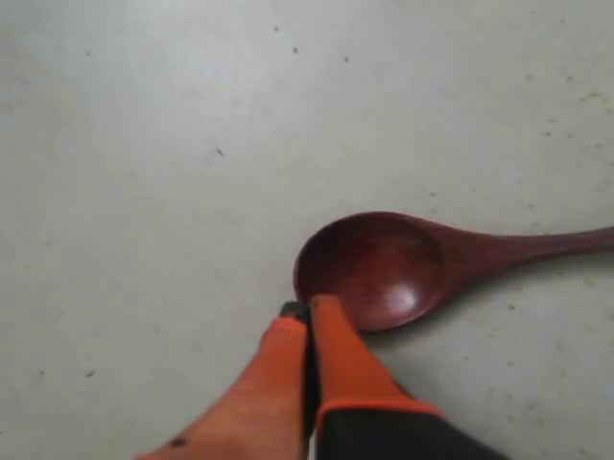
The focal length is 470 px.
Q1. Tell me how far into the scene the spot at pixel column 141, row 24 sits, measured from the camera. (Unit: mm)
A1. Around 188 mm.

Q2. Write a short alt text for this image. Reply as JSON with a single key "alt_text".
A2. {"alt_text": "Orange and black gripper beside a dark reddish-brown spoon on a light speckled surface"}

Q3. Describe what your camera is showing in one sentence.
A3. A dark reddish-brown spoon lies on a pale, speckled surface, with my orange and black gripper fingers reaching in from the bottom of the view.

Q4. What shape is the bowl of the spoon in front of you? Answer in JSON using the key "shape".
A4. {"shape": "oval"}

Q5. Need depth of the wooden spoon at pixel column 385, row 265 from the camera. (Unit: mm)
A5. Around 160 mm.

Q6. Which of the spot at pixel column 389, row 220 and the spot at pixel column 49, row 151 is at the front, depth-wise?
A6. The spot at pixel column 389, row 220.

